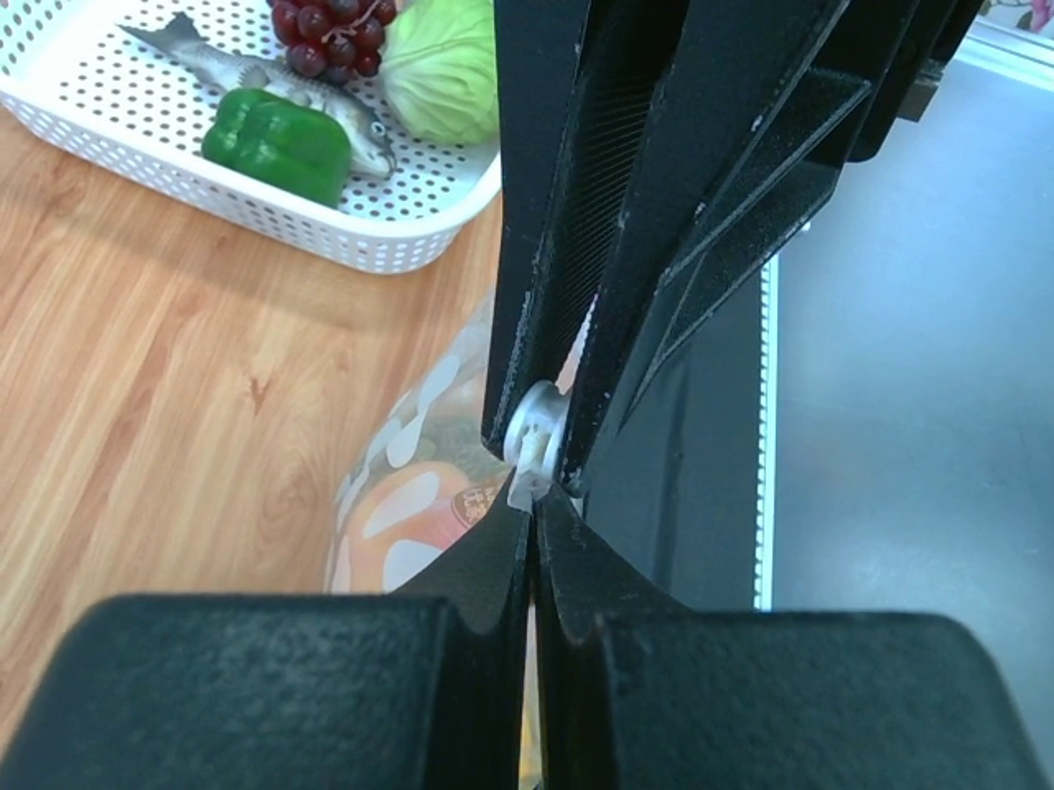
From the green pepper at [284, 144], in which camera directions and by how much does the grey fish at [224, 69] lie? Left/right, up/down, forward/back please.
left: 74 millimetres, up: 84 millimetres, forward: 82 millimetres
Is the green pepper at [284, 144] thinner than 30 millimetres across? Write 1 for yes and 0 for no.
0
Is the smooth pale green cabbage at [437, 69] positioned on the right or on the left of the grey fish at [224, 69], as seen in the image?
right
